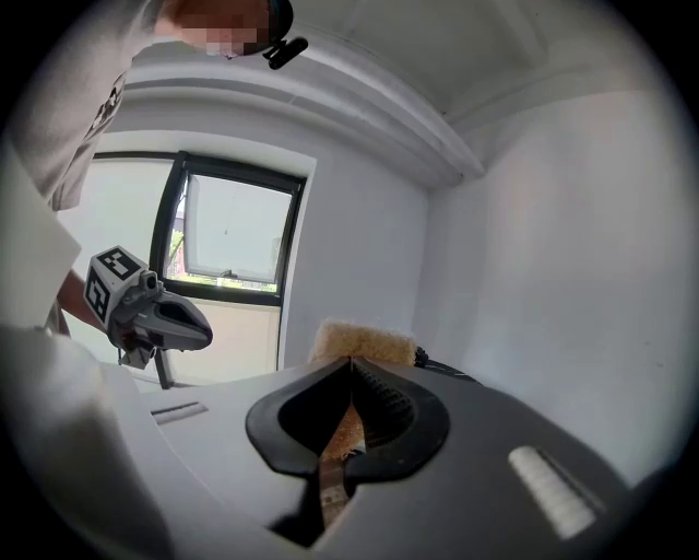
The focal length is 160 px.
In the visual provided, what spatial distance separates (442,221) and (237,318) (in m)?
1.729

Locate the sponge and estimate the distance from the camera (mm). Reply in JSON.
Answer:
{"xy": [363, 342], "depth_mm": 117}

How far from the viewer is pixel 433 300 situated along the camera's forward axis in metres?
1.153

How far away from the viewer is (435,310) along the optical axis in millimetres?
1120

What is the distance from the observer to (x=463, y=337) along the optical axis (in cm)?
88.9

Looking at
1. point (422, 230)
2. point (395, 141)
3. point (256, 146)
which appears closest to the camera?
point (256, 146)

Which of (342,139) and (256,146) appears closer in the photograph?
(256,146)

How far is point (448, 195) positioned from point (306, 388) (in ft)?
4.847

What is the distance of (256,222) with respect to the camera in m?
1.108

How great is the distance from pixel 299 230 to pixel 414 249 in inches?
34.14

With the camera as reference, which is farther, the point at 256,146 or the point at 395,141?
the point at 395,141

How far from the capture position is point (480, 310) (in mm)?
830

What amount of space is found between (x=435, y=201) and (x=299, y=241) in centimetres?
112.8

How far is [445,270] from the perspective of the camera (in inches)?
43.01

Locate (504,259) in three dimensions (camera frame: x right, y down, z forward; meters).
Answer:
(0.864, -0.098, 0.733)

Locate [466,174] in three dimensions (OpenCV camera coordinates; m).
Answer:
(0.827, -0.733, 0.923)

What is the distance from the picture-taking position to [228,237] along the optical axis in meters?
1.048

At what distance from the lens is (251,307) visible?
107.2 centimetres
